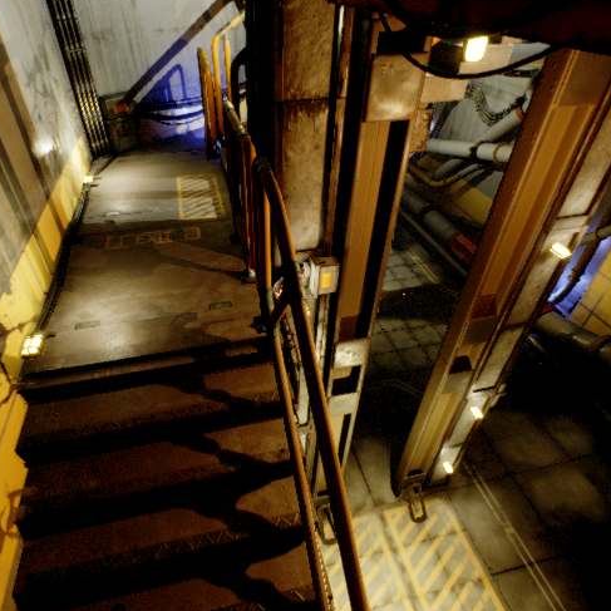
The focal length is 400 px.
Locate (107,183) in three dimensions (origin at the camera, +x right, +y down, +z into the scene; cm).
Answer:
(-274, -168, 525)

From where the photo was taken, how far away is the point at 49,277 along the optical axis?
3.60 metres

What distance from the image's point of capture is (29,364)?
283cm

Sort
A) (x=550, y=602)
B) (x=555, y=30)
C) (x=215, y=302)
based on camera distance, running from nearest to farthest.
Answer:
1. (x=555, y=30)
2. (x=215, y=302)
3. (x=550, y=602)

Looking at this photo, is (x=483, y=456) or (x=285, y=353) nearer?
(x=285, y=353)

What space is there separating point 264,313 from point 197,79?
5689mm

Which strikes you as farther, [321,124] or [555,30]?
[321,124]

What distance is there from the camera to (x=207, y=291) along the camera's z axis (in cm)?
358

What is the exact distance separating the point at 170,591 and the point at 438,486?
23.5ft

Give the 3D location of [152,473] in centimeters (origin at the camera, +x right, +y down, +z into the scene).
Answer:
(-109, 118, 278)

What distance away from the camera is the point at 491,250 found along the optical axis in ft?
15.1

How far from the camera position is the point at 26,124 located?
3515 millimetres

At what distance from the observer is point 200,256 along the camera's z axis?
4.00 metres

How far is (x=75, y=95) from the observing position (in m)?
5.33

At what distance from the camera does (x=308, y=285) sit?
4.12 meters

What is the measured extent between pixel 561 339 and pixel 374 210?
31.2 ft

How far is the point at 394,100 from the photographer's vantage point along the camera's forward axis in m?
3.16

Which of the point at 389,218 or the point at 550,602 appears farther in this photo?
the point at 550,602

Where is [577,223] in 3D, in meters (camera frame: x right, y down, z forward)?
(2.99, -0.92, 4.71)

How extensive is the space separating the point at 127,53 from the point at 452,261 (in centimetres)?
1191

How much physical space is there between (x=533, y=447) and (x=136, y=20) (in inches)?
438

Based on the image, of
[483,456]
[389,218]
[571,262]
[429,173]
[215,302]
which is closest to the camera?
[215,302]

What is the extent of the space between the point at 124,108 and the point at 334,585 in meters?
8.56
